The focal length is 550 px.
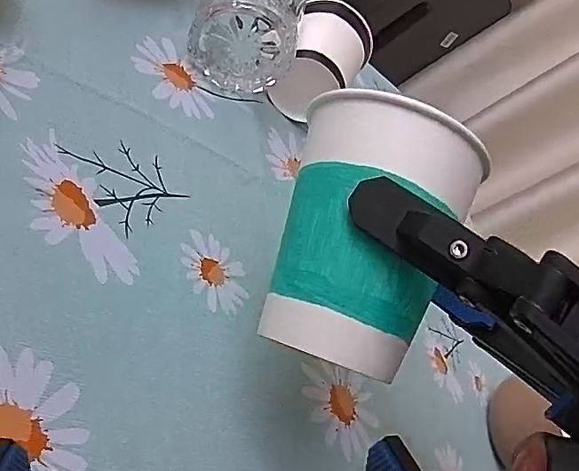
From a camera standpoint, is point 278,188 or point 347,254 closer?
point 347,254

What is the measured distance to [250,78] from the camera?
34.5 centimetres

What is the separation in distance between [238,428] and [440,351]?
245mm

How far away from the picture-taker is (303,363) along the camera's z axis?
282 millimetres

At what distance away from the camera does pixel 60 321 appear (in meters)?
0.185

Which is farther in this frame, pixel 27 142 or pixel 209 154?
pixel 209 154

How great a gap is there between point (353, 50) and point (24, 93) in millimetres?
261

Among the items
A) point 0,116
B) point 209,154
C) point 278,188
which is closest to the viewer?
point 0,116

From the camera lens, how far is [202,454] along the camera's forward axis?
0.672ft

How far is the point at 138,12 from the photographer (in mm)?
324

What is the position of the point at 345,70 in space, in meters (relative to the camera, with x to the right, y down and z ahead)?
(0.043, -0.121, 0.391)

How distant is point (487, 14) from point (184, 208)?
4.191 feet

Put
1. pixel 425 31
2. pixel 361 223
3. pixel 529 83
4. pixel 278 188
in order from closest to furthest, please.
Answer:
1. pixel 361 223
2. pixel 278 188
3. pixel 529 83
4. pixel 425 31

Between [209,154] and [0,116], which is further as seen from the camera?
[209,154]

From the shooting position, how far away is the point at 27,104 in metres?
0.220

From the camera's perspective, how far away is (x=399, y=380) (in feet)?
1.158

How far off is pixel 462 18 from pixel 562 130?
1.245 feet

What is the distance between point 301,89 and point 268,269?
150 millimetres

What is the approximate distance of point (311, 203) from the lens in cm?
18.5

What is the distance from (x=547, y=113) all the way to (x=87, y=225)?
1193 millimetres

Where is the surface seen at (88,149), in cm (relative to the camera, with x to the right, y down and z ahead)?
(-9.0, -4.1, 23.5)

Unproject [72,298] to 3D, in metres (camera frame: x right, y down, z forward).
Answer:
(-0.081, 0.023, 0.193)

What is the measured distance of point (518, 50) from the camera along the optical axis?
1241 millimetres
